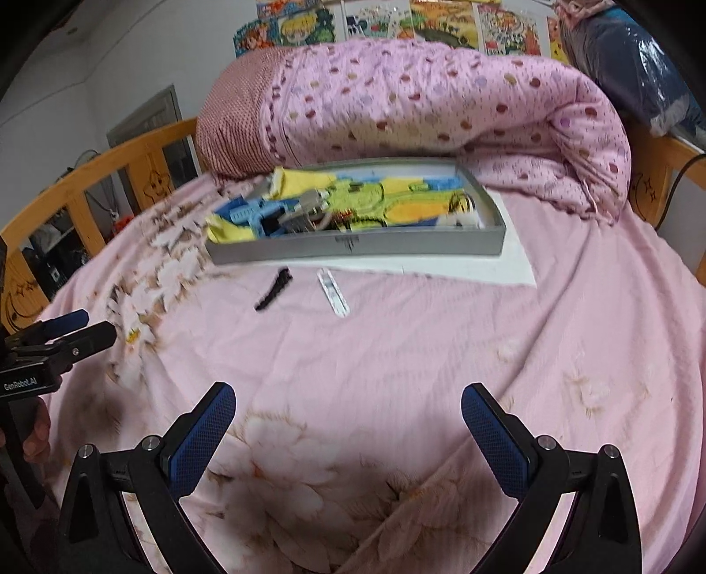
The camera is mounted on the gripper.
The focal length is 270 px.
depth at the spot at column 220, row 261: 31.1 cm
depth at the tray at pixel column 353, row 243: 26.9 cm
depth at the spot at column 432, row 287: 23.3 cm
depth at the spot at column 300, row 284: 26.3 cm
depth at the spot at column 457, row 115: 30.9 cm
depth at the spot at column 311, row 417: 16.1 cm
